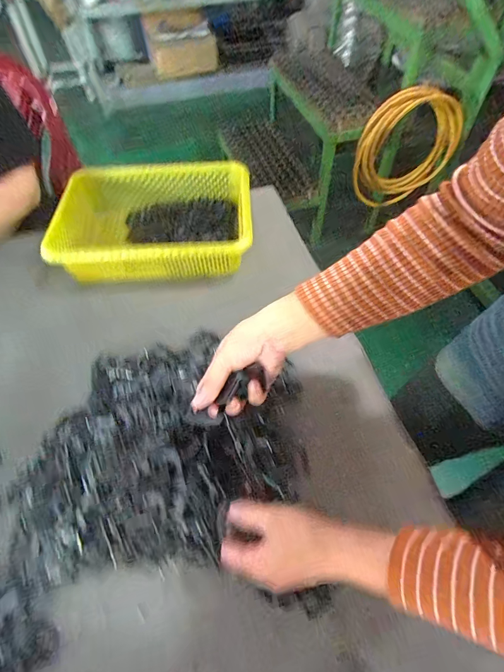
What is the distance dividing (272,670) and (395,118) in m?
1.455

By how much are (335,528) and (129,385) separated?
35.1cm

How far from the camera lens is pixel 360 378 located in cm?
52.4

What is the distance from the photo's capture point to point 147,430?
0.461m

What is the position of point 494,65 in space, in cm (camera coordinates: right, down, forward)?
(85.2, -95.2, 125.5)

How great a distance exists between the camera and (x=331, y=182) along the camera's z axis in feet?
4.597

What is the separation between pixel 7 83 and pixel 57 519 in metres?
1.108

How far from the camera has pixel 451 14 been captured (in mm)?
1130

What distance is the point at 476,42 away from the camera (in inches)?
47.27

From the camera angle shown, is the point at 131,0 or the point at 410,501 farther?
the point at 131,0

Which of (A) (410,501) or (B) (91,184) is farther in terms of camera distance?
(B) (91,184)

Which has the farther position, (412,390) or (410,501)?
(412,390)

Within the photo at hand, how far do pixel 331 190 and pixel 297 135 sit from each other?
50.7 centimetres

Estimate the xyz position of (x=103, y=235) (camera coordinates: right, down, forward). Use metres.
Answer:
(-0.313, -0.211, 0.751)

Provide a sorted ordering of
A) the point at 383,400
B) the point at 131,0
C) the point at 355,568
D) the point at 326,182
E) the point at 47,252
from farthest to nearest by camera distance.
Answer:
the point at 131,0 > the point at 326,182 > the point at 47,252 > the point at 383,400 > the point at 355,568

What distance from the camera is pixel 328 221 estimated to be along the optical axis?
5.034 feet

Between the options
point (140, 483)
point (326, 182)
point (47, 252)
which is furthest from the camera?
point (326, 182)

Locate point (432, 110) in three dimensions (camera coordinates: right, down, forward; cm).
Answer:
(66.0, -82.6, 130.5)

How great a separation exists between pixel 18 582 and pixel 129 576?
129mm

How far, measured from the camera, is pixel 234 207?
77.0 centimetres

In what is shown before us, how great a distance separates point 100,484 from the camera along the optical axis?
434 mm

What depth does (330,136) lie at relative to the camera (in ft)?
4.158

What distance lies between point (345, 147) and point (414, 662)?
1.419 m
